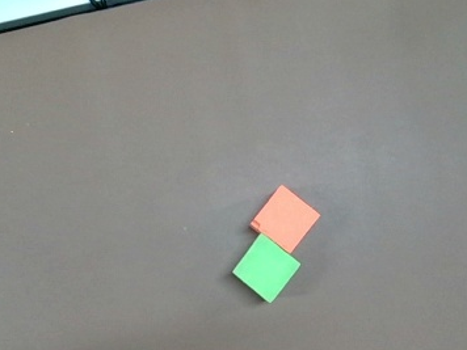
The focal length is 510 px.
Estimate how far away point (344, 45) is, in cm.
66.0
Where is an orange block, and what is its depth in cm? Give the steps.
Pixel: (286, 216)
Edges: (270, 238), (301, 199)
Size in the image = √((301 - 270)² + (238 - 199)²) = 50 px
Real size ≈ 5.9 cm
Distance from the camera = focal length · real size / size in the image = 510 · 5.9 / 50 = 60.2 cm
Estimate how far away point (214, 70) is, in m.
0.662
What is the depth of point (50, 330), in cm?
66.2
